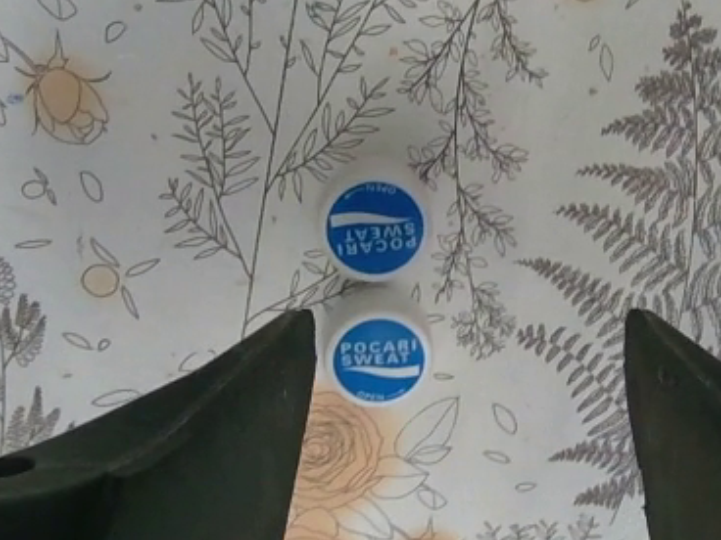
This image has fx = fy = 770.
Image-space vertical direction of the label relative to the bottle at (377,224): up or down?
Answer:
down
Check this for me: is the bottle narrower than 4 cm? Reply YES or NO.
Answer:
YES
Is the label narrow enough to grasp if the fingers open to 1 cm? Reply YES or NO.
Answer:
NO
